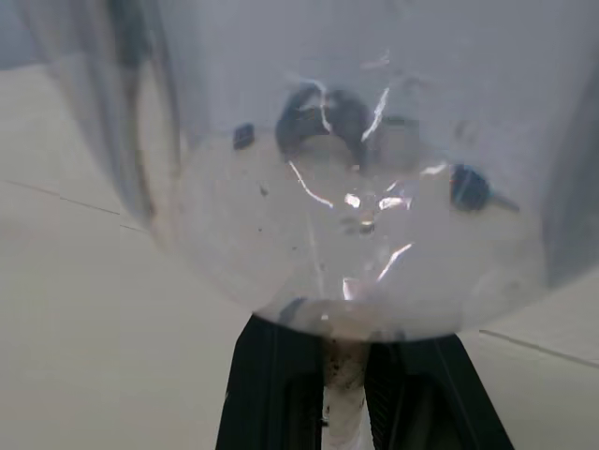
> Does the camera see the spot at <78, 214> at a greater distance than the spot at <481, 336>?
Yes.
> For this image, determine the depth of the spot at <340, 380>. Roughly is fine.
The scene depth at the spot at <340, 380> is 8 cm.
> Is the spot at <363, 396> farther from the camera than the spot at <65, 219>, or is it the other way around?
Comparing the spot at <363, 396> with the spot at <65, 219>, the object at greater depth is the spot at <65, 219>.
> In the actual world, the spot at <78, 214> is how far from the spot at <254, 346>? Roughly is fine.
Measured point to point, the spot at <78, 214> and the spot at <254, 346> are 26 cm apart.
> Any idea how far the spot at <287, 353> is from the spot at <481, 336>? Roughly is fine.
distance from the spot at <287, 353> to the spot at <481, 336> is roughly 15 cm
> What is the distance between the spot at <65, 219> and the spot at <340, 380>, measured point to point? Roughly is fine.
distance from the spot at <65, 219> to the spot at <340, 380> is roughly 26 cm
